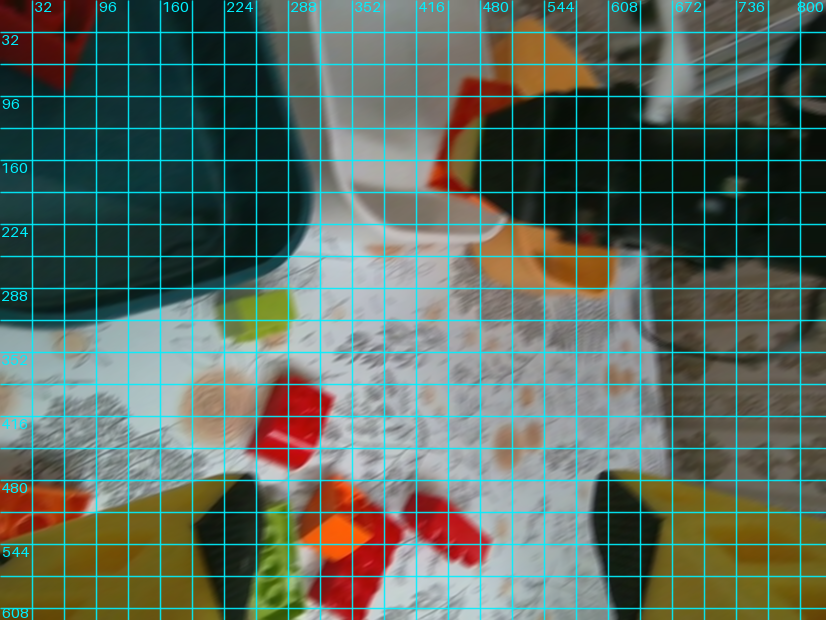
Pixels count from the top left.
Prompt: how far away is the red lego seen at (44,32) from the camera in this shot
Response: 20.6 cm

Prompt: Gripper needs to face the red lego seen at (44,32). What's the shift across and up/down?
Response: 15.6 cm left, 8.5 cm up

